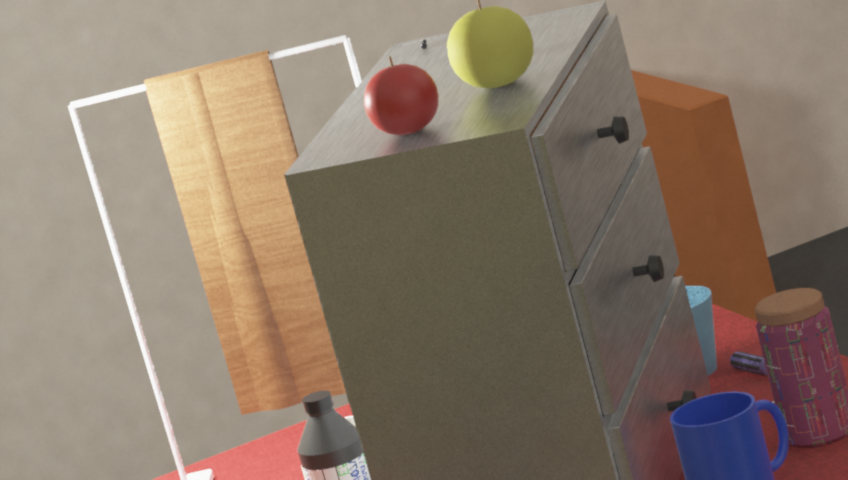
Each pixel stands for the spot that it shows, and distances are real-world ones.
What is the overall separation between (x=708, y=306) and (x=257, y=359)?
19.51 inches

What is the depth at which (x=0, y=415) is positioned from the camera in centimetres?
617.1

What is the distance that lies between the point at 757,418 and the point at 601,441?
177 mm

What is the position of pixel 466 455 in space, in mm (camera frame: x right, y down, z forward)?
(40, 204, 3054)

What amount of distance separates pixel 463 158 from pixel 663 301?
47.1 cm

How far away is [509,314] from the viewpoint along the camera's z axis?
9.834 ft

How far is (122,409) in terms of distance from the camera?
6260mm

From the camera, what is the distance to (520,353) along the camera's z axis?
3.008m

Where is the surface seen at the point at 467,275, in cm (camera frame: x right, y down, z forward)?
(4.0, 3.3, 299.4)

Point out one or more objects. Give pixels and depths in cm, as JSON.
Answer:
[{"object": "jar", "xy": [804, 366], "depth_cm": 321.8}, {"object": "bottle", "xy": [329, 443], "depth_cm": 326.6}]

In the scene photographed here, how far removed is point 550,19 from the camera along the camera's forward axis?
3340 mm

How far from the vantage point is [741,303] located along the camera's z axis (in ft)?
20.322

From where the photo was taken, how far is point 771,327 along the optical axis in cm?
322.1

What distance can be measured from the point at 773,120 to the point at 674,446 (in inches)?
137.97

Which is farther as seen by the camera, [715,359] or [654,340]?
[715,359]

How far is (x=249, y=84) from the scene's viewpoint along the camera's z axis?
3419 millimetres

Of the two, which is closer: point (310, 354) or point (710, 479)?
point (710, 479)
